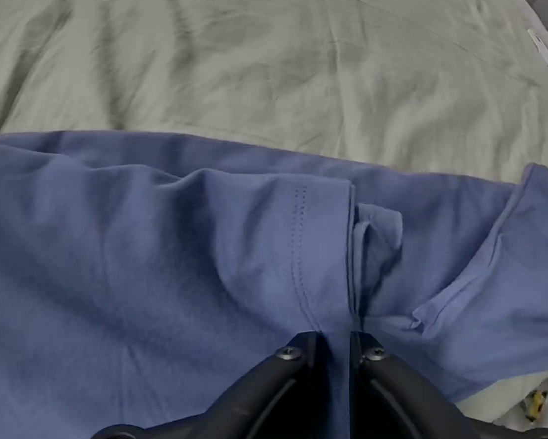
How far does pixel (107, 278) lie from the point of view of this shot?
10.4 cm

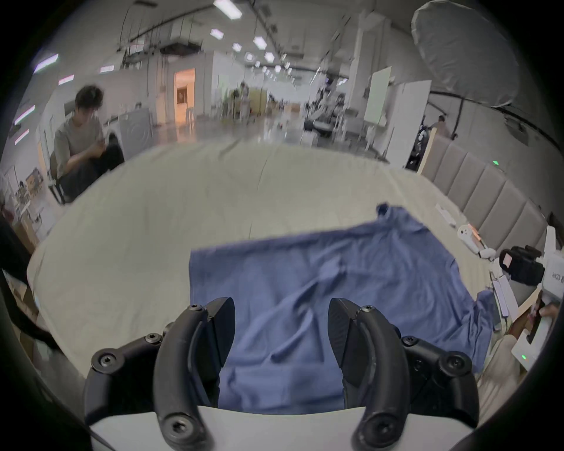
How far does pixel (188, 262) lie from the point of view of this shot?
30.1 cm

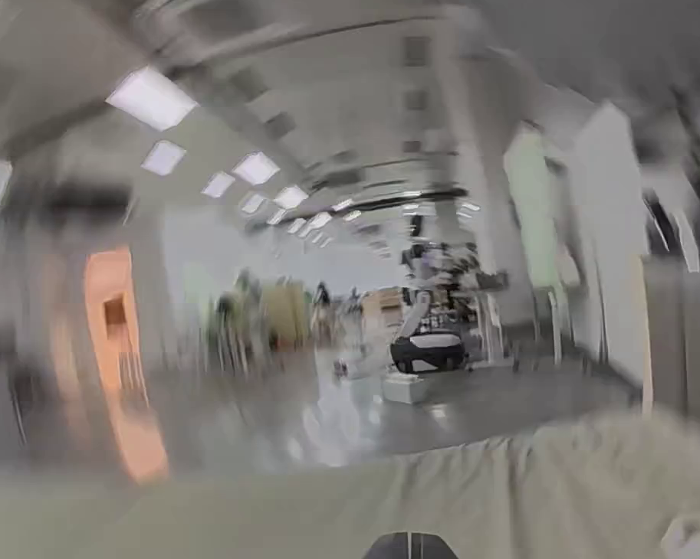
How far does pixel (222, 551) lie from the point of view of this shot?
53.6 cm

